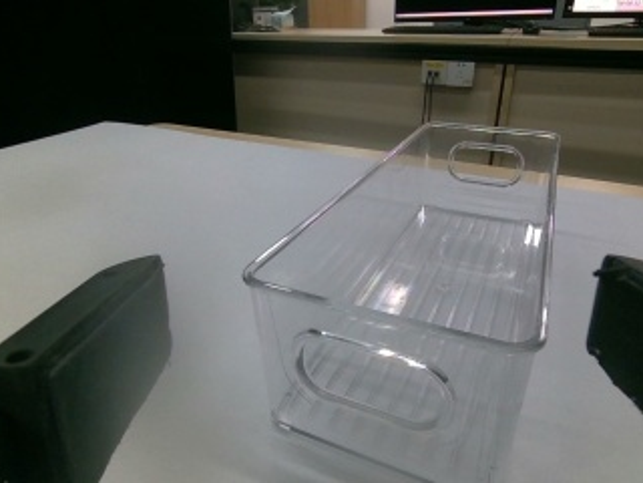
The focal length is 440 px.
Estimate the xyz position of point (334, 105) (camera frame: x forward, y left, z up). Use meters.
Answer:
(1.670, -0.052, 0.519)

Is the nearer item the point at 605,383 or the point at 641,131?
the point at 605,383

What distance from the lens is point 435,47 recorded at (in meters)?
1.263

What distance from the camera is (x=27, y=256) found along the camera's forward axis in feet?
1.064

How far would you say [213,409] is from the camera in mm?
196

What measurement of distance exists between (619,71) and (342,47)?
854mm

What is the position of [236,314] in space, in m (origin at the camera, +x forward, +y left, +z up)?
(0.255, 0.049, -0.042)

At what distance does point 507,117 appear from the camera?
1429 millimetres

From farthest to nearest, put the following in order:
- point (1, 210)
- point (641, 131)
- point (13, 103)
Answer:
point (641, 131) → point (13, 103) → point (1, 210)

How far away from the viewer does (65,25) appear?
1.056 m

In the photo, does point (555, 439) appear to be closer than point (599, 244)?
Yes

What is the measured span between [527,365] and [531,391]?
0.312ft

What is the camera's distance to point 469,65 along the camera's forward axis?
4.527 feet

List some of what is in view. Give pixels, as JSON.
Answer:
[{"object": "clear plastic bin", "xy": [416, 302]}]

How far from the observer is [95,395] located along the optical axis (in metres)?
0.065

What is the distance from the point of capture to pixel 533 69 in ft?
4.361

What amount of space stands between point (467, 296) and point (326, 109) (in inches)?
60.46

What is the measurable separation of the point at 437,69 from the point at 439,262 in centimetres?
130.7
